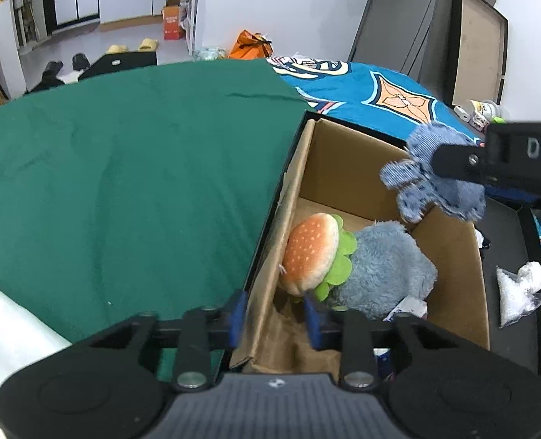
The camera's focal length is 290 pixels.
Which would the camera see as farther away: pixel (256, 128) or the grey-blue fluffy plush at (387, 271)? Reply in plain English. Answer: Ranking pixel (256, 128) and the grey-blue fluffy plush at (387, 271) by depth, the farther comes out as pixel (256, 128).
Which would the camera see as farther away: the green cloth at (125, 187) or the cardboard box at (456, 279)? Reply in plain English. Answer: Ranking the green cloth at (125, 187) and the cardboard box at (456, 279) by depth, the farther comes out as the green cloth.
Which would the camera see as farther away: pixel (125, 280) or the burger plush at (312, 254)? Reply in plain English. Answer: Ranking pixel (125, 280) and the burger plush at (312, 254) by depth, the farther comes out as pixel (125, 280).
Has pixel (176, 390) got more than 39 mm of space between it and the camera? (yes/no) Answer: yes
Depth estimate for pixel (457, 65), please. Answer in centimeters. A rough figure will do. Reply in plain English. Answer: Pixel (457, 65) sits 59 cm from the camera.
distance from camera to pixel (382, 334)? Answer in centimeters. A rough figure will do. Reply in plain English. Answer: From the viewpoint of this photo, pixel (382, 334) is 9 cm away.
